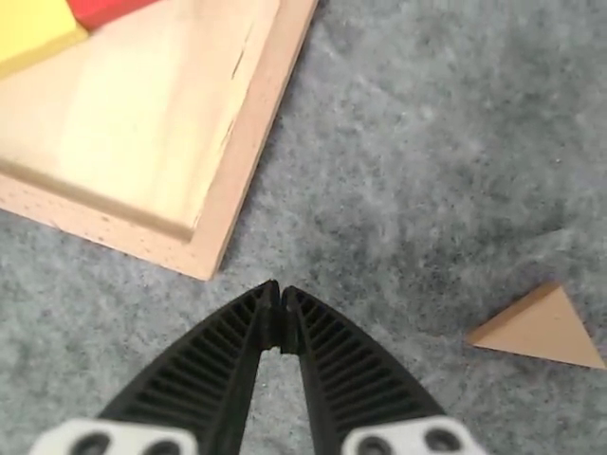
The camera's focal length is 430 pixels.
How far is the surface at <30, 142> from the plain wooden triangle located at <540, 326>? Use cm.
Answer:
Approx. 17.1 cm
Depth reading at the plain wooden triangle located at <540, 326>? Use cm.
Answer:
Approx. 13.8 cm
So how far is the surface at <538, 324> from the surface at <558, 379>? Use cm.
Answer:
Approx. 2.6 cm
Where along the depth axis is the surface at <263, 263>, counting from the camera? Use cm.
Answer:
Approx. 14.2 cm
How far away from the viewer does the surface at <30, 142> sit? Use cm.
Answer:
Approx. 13.5 cm
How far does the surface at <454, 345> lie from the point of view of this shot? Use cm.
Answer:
Approx. 14.5 cm
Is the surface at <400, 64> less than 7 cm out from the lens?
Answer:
No
